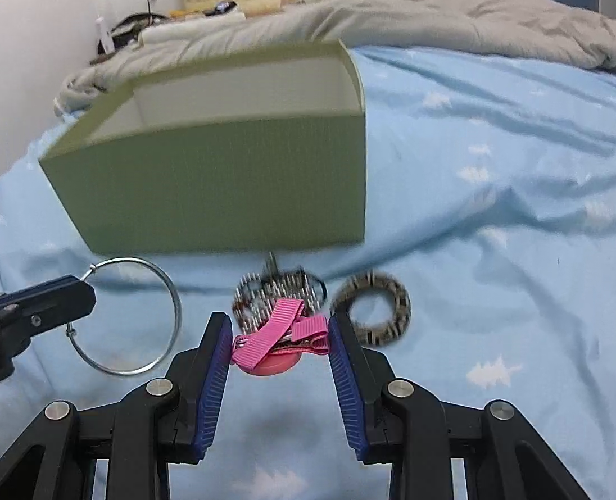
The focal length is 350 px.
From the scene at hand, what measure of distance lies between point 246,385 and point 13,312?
0.415ft

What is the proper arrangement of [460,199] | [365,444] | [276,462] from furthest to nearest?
[460,199] > [276,462] > [365,444]

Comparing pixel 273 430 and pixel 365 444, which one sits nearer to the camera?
pixel 365 444

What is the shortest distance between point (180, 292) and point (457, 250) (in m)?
0.202

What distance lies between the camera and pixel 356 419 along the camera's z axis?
0.078 metres

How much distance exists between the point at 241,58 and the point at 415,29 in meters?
0.495

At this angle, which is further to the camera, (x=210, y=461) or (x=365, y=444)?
(x=210, y=461)

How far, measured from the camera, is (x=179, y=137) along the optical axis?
0.642ft

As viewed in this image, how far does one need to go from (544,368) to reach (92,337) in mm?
301

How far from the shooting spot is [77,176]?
0.698 feet

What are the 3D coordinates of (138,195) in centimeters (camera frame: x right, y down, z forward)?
(-12.2, -3.9, 22.6)

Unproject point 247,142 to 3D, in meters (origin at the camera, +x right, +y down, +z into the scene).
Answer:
(-0.035, -0.064, 0.197)

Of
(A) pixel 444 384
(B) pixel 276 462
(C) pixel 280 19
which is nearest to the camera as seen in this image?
(B) pixel 276 462

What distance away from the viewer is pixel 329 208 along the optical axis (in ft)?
0.751

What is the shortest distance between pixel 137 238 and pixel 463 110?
1.295 ft

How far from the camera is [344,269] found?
0.232m

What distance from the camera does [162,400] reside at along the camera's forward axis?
7.2cm

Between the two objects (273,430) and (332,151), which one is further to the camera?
(332,151)

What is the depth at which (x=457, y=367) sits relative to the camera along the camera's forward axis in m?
0.175

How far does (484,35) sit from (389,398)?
813 mm

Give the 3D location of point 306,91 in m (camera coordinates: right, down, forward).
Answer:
(0.001, -0.167, 0.340)

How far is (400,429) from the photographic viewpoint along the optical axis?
0.071 metres

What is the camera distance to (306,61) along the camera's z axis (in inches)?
12.41
